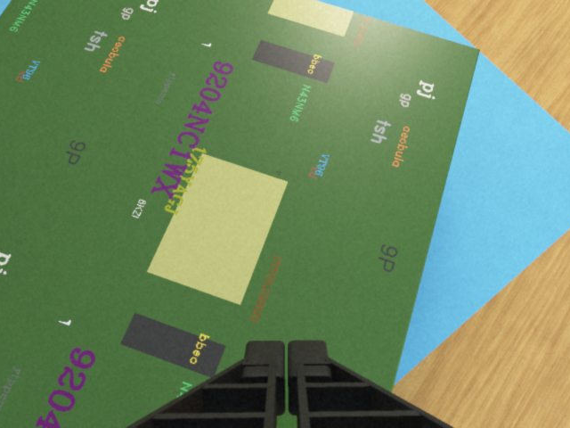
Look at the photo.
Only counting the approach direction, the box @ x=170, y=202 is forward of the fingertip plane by 8.3 cm.
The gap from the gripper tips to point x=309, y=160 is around 10.6 cm.
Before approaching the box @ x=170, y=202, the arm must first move 4.6 cm left and 2.8 cm up.
